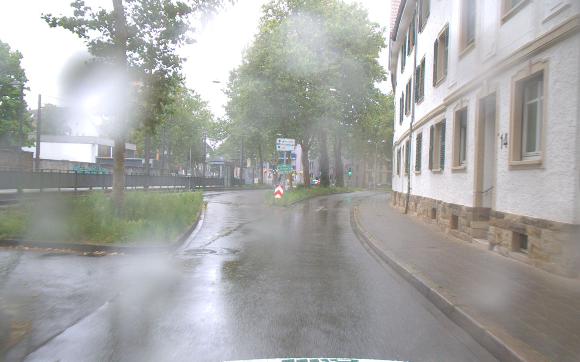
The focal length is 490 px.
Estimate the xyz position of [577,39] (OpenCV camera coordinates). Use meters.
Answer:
(4.40, -2.05, 7.58)

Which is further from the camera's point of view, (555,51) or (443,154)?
(443,154)

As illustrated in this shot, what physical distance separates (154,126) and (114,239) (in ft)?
18.5

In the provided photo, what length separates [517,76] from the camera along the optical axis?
965cm

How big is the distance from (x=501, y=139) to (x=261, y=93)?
26232 millimetres

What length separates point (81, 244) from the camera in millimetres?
9598

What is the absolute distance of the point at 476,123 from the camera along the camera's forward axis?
12.1 metres

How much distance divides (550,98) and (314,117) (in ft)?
100

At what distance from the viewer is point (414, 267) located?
8.10 meters

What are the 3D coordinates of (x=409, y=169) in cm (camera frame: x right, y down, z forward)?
(532, -39, 2261)

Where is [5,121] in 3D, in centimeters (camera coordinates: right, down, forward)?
(-2410, -454, 4068)

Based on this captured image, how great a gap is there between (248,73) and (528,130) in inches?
1262

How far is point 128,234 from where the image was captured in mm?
10021

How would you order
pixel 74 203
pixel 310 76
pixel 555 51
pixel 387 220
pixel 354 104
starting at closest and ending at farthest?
pixel 555 51
pixel 74 203
pixel 387 220
pixel 310 76
pixel 354 104

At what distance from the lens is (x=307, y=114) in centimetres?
3980

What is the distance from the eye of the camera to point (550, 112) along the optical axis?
8.28m

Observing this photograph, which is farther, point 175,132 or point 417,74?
point 175,132

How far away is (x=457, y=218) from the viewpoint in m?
13.7

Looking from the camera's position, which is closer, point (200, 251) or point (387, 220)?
point (200, 251)

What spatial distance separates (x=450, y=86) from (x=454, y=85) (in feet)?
1.48

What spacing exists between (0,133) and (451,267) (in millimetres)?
41725

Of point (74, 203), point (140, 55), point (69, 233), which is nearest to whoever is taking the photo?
point (69, 233)

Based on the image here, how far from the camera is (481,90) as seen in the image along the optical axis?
1179 centimetres
